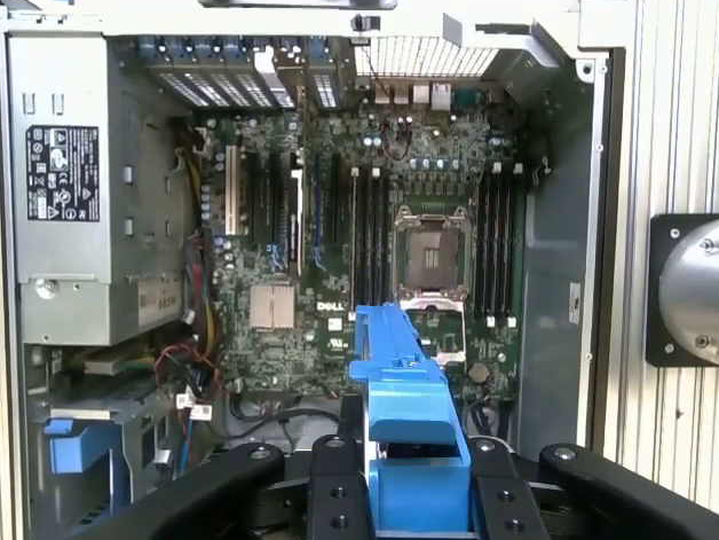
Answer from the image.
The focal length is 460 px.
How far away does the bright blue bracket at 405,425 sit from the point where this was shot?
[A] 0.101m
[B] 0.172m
A
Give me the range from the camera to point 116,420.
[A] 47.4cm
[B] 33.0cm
B
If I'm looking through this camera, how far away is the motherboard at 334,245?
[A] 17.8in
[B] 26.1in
A
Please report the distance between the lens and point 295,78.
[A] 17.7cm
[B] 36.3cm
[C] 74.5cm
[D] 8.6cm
B
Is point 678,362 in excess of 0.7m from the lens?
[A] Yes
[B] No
B
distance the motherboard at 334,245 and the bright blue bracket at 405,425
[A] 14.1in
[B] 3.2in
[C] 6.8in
A
